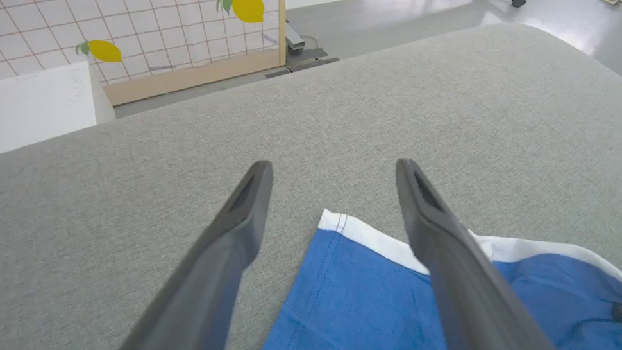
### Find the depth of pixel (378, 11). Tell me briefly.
Measured from the camera, pixel (378, 11) is 1.136 m away.

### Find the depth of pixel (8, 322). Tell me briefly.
Measured from the camera, pixel (8, 322) is 0.189 m away.

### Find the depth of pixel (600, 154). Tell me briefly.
Measured from the camera, pixel (600, 154) is 0.313 m away.

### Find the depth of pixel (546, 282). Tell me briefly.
Measured from the camera, pixel (546, 282) is 0.205 m away.

